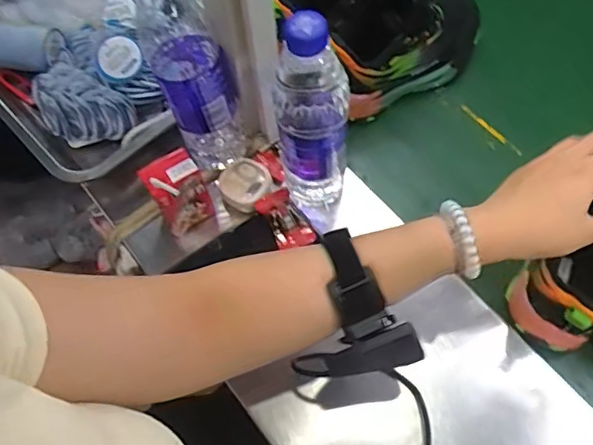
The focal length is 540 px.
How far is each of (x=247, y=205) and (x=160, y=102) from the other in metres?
0.14

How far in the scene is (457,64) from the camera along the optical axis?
0.63 metres

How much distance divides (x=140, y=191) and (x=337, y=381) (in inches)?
10.93

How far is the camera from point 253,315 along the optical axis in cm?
36.5

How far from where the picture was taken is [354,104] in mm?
590

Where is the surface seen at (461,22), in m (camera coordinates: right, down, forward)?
(0.188, -0.227, 0.613)

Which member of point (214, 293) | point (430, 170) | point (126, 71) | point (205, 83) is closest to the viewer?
point (214, 293)

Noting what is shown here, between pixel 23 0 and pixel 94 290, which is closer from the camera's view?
pixel 94 290

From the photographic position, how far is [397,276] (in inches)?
14.92

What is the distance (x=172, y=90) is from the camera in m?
0.46

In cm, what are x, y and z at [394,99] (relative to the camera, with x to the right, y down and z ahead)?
(11.4, -14.3, 62.5)

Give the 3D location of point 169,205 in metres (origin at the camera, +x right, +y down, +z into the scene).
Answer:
(-0.114, -0.015, 0.484)

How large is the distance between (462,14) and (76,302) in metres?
0.52

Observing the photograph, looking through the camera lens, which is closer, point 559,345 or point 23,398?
point 23,398

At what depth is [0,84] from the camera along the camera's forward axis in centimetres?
56.7

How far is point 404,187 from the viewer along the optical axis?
0.60 meters

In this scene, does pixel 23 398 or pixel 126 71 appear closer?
pixel 23 398

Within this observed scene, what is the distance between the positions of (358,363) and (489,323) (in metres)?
0.17

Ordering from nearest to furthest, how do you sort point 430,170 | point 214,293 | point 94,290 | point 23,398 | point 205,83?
point 23,398 → point 94,290 → point 214,293 → point 205,83 → point 430,170

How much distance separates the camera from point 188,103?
0.48m

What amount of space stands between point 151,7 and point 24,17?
5.36 inches

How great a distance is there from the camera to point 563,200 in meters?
0.37

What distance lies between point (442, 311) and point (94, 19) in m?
0.47
